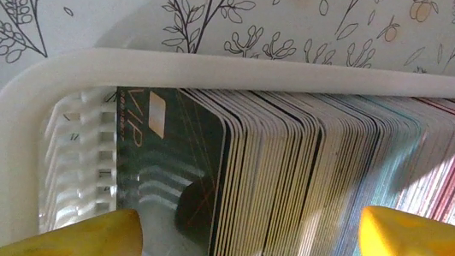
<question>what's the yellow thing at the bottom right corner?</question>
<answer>a gripper finger</answer>
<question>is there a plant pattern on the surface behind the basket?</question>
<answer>yes, it has leaves and stems drawn on it.</answer>
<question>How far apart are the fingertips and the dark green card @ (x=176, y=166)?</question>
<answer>about 2.8 centimeters</answer>
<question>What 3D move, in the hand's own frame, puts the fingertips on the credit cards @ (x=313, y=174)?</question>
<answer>1.5 centimeters to the right, then 2.1 centimeters up, then 0.5 centimeters back</answer>
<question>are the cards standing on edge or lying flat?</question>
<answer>standing on edge</answer>
